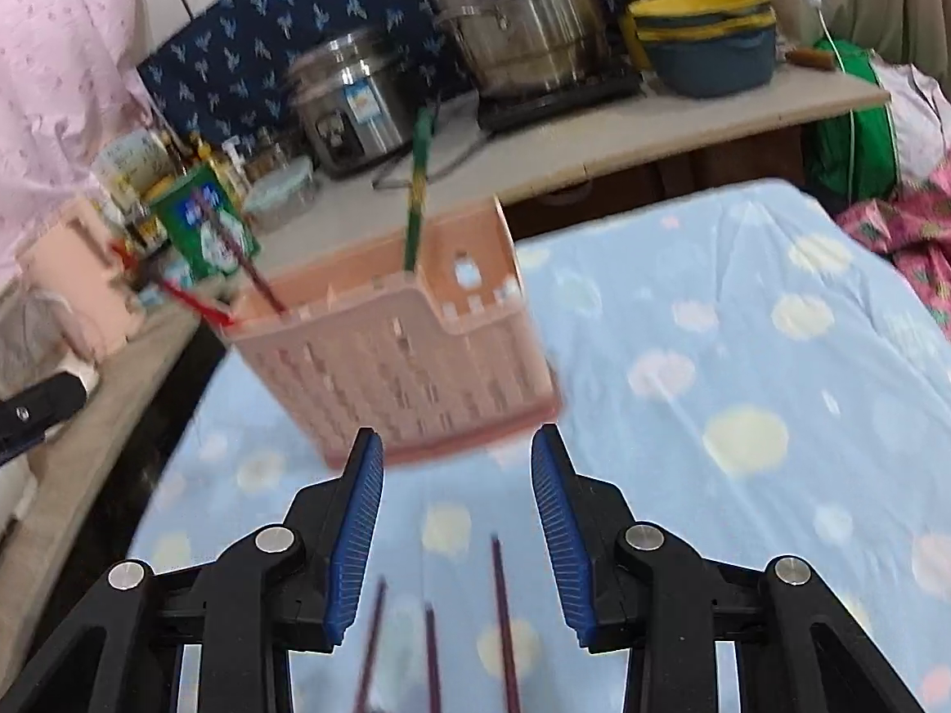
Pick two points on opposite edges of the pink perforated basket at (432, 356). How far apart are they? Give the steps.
Actual size ≈ 15.4 cm
Edges: (356, 246), (420, 458)
Apparent size = √((420 - 356)² + (458 - 246)²) = 221 px
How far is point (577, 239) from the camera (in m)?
0.507
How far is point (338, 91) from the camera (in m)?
0.839
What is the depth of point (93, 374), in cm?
60.0
